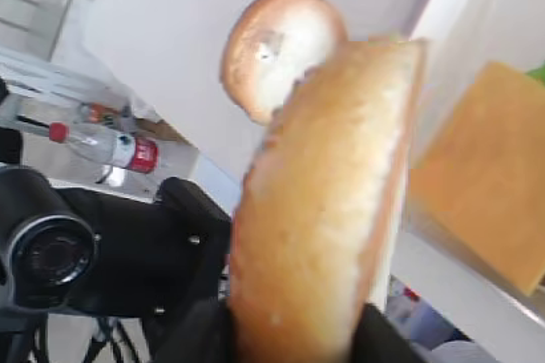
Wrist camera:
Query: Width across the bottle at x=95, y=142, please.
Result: Close to 6cm.
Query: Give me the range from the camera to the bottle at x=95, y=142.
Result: It's 117cm away.
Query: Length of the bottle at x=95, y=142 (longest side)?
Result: That's around 22cm.
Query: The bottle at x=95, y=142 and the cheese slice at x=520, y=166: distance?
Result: Best guess: 97cm.
